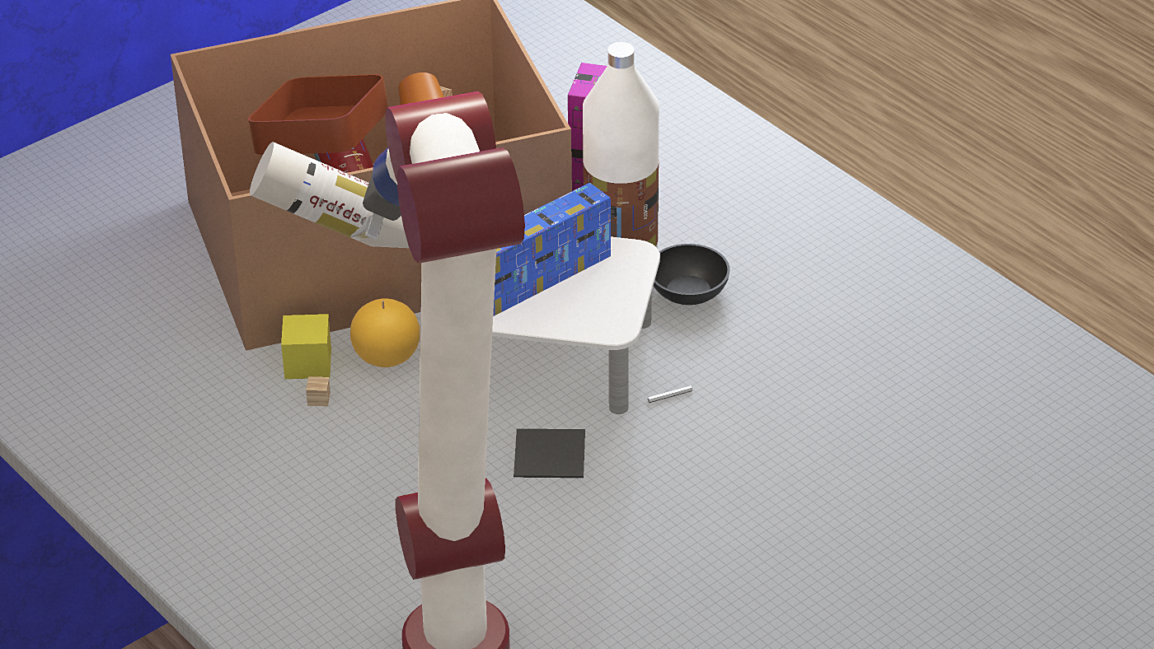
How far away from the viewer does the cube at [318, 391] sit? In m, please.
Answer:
3.26
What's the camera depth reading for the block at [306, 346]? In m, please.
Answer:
3.28
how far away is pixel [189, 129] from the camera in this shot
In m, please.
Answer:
3.41
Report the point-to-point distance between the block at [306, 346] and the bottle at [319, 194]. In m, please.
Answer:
0.34
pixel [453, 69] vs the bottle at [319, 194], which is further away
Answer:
pixel [453, 69]
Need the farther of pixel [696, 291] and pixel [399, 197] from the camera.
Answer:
pixel [696, 291]
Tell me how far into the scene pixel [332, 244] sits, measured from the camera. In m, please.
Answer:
3.29
